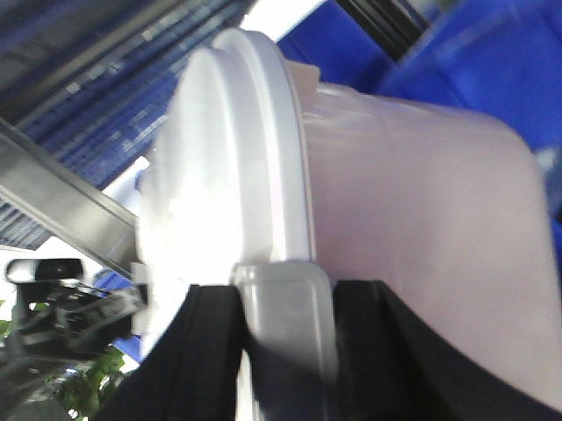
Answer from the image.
Question: Tell me: the spot at [265, 315] or the spot at [358, 109], which is nearer the camera? Reply in plain English.
Answer: Between the spot at [358, 109] and the spot at [265, 315], the nearer to the camera turns out to be the spot at [265, 315].

Question: So how far away from us is the spot at [162, 372] in this picture? Reply in plain English.
Answer: The estimated depth of the spot at [162, 372] from the camera is 76 mm.

Question: What is the depth value of the spot at [517, 203]? Reply in plain English.
Answer: Along the camera's viewing axis, the spot at [517, 203] is 184 mm out.

